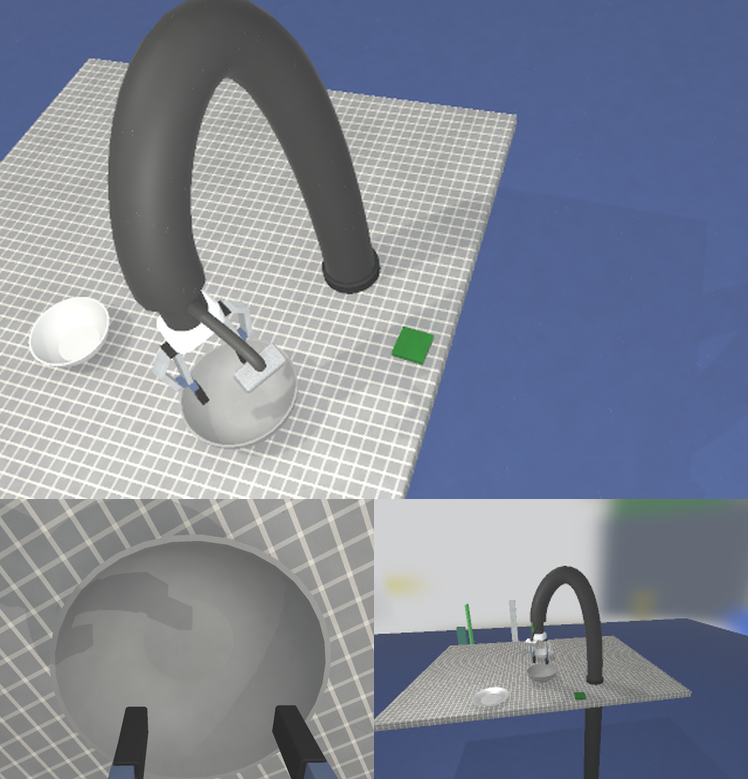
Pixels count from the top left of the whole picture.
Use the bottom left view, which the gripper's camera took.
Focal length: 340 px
the bowl @ [190, 653] distance from viewpoint: 24.3cm
range to the spot at pixel [3, 767]: 28.9cm
depth at the spot at pixel [64, 563]: 21.9cm
